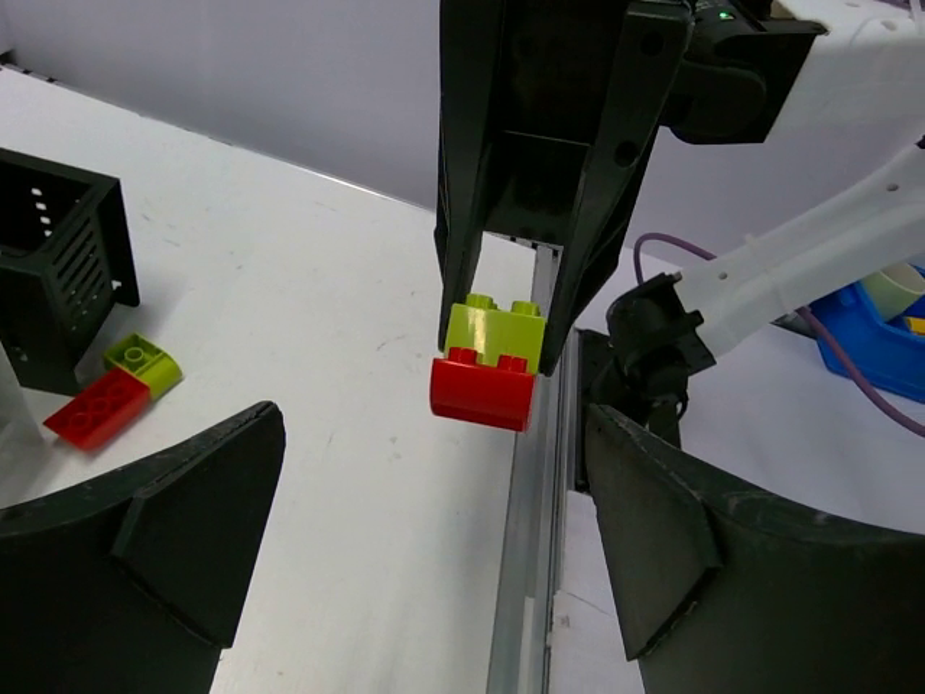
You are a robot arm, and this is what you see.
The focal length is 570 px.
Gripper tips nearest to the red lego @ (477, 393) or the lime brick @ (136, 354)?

Go with the red lego.

